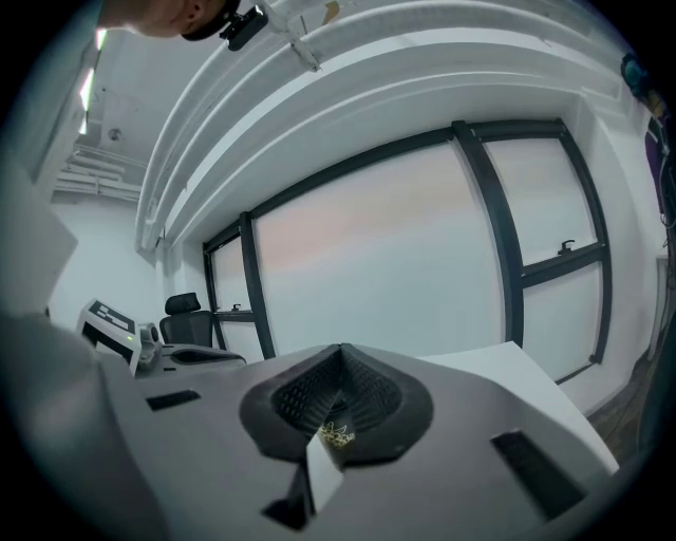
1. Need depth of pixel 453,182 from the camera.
0.704 metres
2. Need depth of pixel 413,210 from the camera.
0.801 metres
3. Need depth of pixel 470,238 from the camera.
0.685 metres
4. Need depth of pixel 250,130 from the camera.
0.702 metres
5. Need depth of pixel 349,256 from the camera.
0.955 metres
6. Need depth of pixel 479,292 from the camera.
0.670 metres
